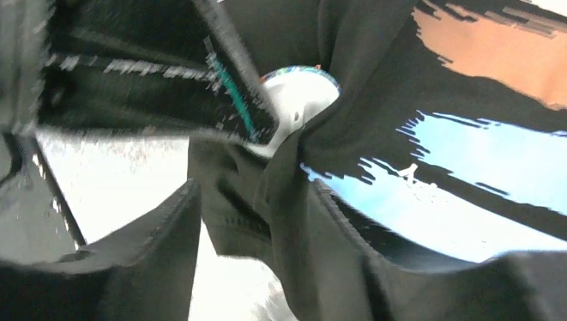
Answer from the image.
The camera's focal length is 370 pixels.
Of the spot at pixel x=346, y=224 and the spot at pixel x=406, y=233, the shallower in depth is the spot at pixel x=346, y=224.
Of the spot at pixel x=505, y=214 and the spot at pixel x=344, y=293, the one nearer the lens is the spot at pixel x=344, y=293.
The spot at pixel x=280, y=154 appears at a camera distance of 15.4 centimeters.
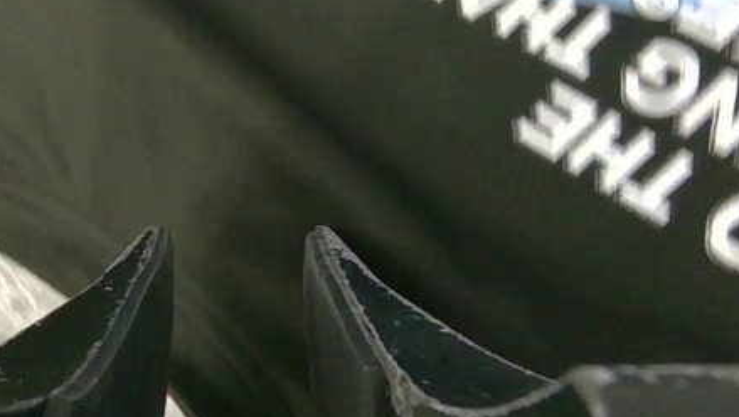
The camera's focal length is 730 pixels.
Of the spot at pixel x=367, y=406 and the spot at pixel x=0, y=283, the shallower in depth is the spot at pixel x=367, y=406.
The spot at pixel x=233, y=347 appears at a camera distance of 15.9 centimeters.
